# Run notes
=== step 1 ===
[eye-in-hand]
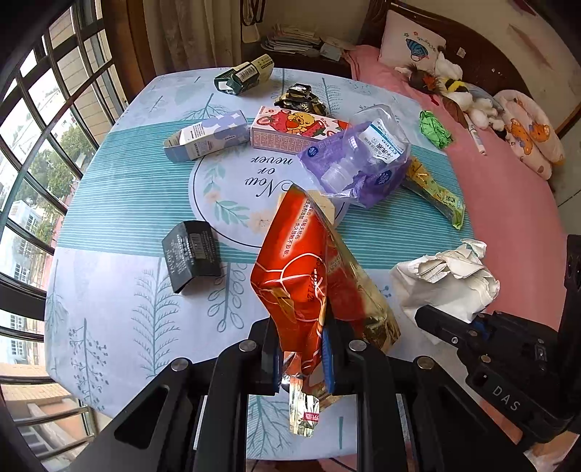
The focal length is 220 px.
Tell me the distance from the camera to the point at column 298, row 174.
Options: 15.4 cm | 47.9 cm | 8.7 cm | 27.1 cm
27.1 cm
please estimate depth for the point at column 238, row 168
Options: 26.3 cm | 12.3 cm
26.3 cm
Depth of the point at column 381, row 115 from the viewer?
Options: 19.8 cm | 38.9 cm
19.8 cm
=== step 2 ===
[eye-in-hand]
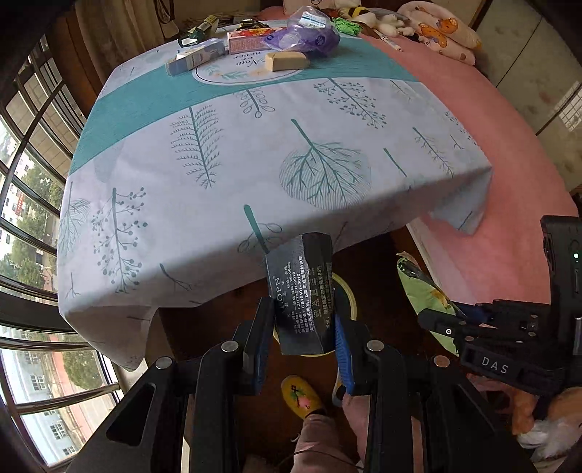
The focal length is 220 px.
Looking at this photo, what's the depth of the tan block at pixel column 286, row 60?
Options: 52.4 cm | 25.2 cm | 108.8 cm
25.2 cm
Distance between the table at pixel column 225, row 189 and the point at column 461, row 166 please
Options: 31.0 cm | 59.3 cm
31.0 cm
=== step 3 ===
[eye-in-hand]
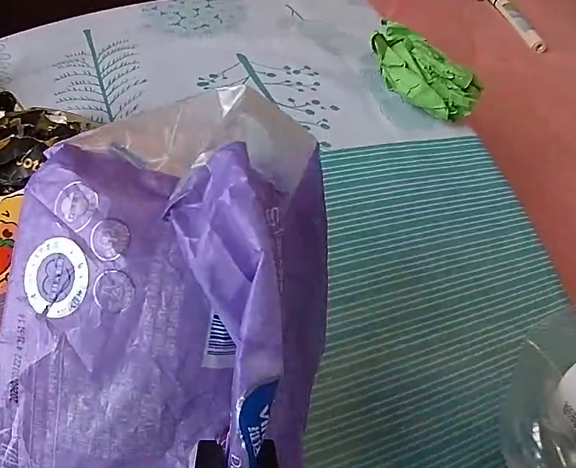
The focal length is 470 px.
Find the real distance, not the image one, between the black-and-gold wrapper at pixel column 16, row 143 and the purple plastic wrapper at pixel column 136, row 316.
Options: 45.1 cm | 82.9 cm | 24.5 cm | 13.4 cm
13.4 cm
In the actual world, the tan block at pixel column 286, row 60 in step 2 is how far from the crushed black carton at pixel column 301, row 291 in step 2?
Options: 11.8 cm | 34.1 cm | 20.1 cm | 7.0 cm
34.1 cm
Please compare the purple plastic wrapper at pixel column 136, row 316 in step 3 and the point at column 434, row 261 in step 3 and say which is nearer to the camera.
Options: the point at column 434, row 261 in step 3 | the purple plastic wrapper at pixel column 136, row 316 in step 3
the purple plastic wrapper at pixel column 136, row 316 in step 3
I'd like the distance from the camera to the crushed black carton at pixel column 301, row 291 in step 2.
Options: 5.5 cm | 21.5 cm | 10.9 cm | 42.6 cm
10.9 cm
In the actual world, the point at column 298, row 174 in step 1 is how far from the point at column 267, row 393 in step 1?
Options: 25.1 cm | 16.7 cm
25.1 cm
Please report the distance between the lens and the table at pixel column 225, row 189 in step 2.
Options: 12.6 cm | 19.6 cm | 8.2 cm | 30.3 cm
19.6 cm
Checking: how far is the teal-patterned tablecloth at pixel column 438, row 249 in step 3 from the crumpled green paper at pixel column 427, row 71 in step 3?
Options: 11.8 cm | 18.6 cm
11.8 cm
